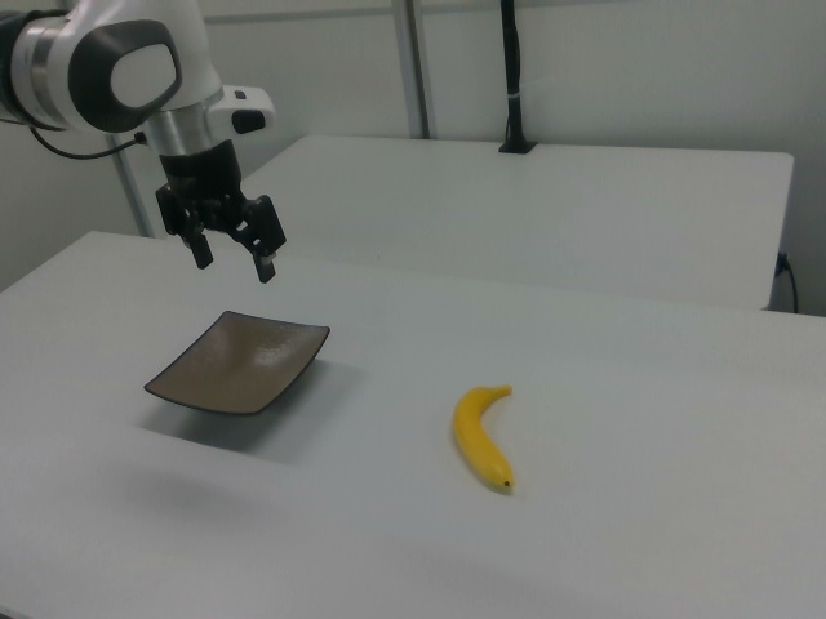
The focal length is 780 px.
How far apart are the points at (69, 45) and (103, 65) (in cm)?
3.1
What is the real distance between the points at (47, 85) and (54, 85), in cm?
1.0
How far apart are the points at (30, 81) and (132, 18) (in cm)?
10.0
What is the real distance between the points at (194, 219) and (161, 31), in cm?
22.5
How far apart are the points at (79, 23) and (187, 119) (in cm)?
13.1
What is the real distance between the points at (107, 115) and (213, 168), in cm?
14.8
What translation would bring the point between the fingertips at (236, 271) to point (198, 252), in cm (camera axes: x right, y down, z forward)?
-4.5, -2.2, 0.0
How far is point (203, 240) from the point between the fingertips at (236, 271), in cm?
5.4
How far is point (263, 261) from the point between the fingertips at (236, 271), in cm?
6.2
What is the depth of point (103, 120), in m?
0.663
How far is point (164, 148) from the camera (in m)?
0.771
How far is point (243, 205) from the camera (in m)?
0.827
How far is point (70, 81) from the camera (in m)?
0.637
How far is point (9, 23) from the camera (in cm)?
68.4
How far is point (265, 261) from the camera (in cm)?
86.2
